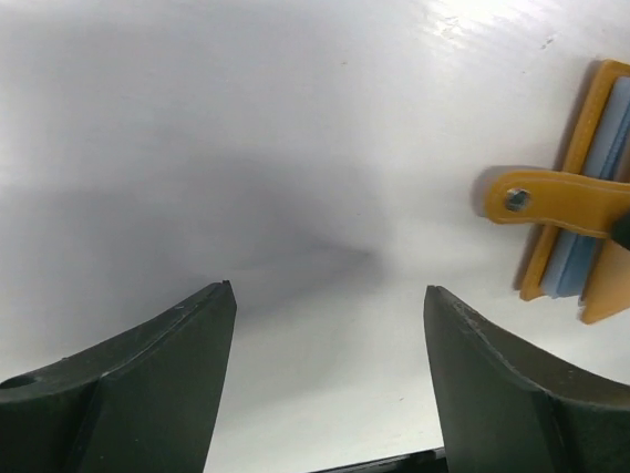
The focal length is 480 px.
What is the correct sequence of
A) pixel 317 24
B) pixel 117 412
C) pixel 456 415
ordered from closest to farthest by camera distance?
pixel 117 412 → pixel 456 415 → pixel 317 24

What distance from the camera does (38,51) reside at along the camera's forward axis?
4.38 inches

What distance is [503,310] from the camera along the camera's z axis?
8.52 inches

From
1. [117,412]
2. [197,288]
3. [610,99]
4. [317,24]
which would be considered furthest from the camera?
[610,99]

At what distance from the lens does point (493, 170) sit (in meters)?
0.178

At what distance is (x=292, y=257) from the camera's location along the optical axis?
160 mm

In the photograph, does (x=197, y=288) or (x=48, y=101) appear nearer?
(x=48, y=101)

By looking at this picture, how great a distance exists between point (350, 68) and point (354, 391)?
0.424ft

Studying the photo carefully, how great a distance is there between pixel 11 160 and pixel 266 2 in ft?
0.240

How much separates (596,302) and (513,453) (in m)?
0.158

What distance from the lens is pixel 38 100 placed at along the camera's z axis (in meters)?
0.115

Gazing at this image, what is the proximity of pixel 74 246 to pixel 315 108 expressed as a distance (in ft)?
0.251

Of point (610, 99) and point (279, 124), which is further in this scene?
point (610, 99)

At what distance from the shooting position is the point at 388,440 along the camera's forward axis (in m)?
0.223

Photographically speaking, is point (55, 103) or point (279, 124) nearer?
point (55, 103)

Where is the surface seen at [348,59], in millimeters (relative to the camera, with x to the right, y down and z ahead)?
(10, -51, 139)

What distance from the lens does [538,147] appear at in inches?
7.17

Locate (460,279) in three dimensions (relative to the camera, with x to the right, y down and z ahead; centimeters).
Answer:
(6.0, 1.8, 19.6)

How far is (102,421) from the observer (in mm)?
73

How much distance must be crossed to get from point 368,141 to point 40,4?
91mm

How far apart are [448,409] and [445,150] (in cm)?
9.0

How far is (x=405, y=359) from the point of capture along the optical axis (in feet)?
0.670

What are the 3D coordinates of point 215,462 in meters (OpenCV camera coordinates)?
(-0.038, 0.087, 0.186)
